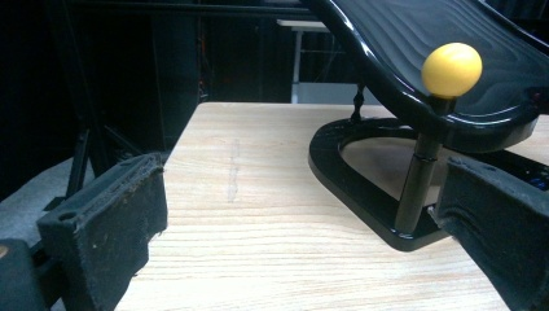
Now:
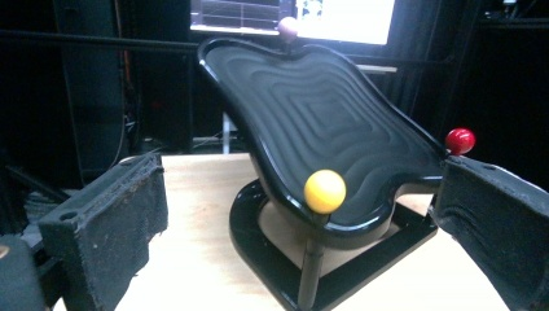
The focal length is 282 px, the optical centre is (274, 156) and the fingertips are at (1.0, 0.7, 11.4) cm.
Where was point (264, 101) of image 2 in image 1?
[364, 11]
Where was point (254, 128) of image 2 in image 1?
[354, 32]
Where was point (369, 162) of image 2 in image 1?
[494, 76]
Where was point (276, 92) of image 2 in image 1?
[375, 4]
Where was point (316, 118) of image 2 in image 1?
[422, 30]
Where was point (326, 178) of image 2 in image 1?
[458, 49]
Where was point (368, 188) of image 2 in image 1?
[495, 97]
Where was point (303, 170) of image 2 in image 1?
[412, 72]
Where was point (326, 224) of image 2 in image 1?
[448, 115]
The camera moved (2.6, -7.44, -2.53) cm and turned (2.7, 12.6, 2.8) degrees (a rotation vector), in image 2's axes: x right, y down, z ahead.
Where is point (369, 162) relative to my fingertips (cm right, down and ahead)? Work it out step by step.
Same point in image 1: (494, 76)
Lens distortion: small
Corrected for the turn = (494, 76) rotated by (-2.7, -12.6, -2.8) degrees = (403, 92)
Parallax in y = 92 - 162 = -70 px
Pixels from centre = 92 - 156 = -64 px
Depth = (focal length * move down - pixels from centre * move ahead) / parallax = (282 * (-7.44) - (-64) * (-2.53)) / (-70) = (-2098.08 - 161.92) / (-70) = -2260 / (-70) = 32.3 cm
Right of the camera = (x - centre x) * depth / focal length = (369 - 274) * 32.3 / 282 = 10.9 cm
Down from the camera = (y - centre y) * depth / focal length = (162 - 156) * 32.3 / 282 = 0.7 cm
Offset = (right, down, depth) - fingertips = (10.9, 0.7, 32.3) - (1.0, 0.7, 11.4) = (9.9, 0.0, 20.9) cm
Between the fingers? no
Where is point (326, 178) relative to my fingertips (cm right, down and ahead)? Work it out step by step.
Same point in image 1: (458, 49)
Lens distortion: small
Corrected for the turn = (458, 49) rotated by (-2.7, -12.6, -2.8) degrees = (373, 68)
Parallax in y = 68 - 178 = -110 px
Pixels from centre = 68 - 156 = -88 px
Depth = (focal length * move down - pixels from centre * move ahead) / parallax = (282 * (-7.44) - (-88) * (-2.53)) / (-110) = (-2098.08 - 222.64) / (-110) = -2320.72 / (-110) = 21.1 cm
Right of the camera = (x - centre x) * depth / focal length = (326 - 274) * 21.1 / 282 = 3.9 cm
Down from the camera = (y - centre y) * depth / focal length = (178 - 156) * 21.1 / 282 = 1.6 cm
Offset = (right, down, depth) - fingertips = (3.9, 1.6, 21.1) - (1.0, 0.7, 11.4) = (2.9, 0.9, 9.7) cm
Between the fingers? no
